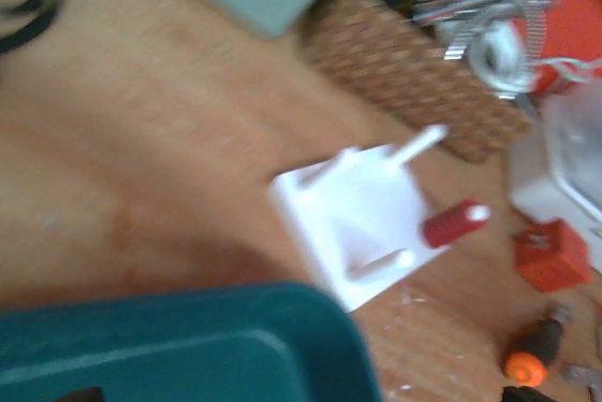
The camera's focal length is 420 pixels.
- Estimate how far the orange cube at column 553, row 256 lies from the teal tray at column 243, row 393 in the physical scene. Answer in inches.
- Straight line: 15.2 in.
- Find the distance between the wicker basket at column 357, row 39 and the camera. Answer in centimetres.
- It's about 38.0 cm away.
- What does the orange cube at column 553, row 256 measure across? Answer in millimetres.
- Around 86 mm, I'd say.
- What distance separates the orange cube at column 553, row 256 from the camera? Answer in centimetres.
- 46.3 cm from the camera.
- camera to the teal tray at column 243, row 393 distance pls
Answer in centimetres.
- Looks like 26.6 cm.
